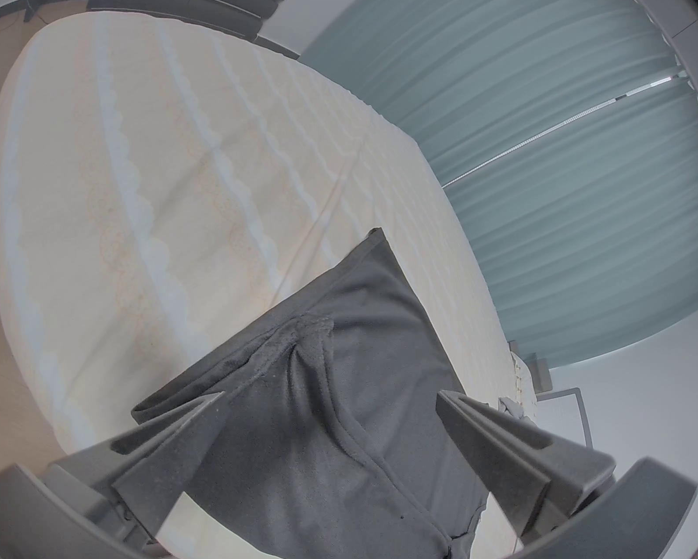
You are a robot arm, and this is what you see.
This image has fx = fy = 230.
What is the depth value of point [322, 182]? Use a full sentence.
Seen from the camera, point [322, 182] lies at a depth of 0.255 metres.
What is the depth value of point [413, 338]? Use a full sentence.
Seen from the camera, point [413, 338] lies at a depth of 0.277 metres.
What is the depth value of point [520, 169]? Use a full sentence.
Seen from the camera, point [520, 169] lies at a depth of 1.162 metres.
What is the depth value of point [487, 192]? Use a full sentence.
Seen from the camera, point [487, 192] lies at a depth of 1.312 metres.
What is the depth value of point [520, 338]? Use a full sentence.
Seen from the camera, point [520, 338] lies at a depth of 1.580 metres.
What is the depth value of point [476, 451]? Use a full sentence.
Seen from the camera, point [476, 451] lies at a depth of 0.059 metres.
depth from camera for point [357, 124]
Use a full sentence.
Relative to the camera, point [357, 124] sits at a depth of 0.466 metres.
